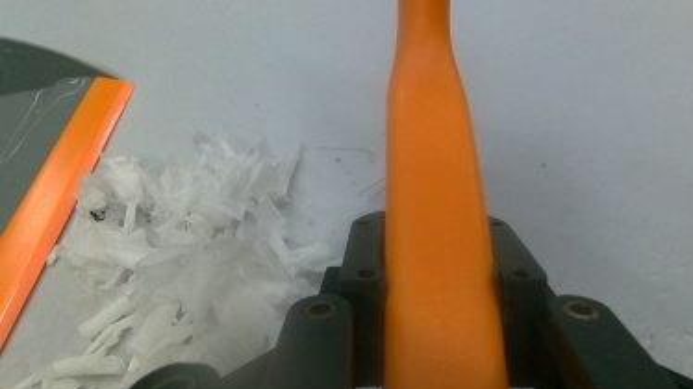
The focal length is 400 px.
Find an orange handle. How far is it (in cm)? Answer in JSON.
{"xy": [445, 375], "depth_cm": 7.2}
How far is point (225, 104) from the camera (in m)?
0.20
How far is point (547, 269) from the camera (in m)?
0.15
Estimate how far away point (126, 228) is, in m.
0.16
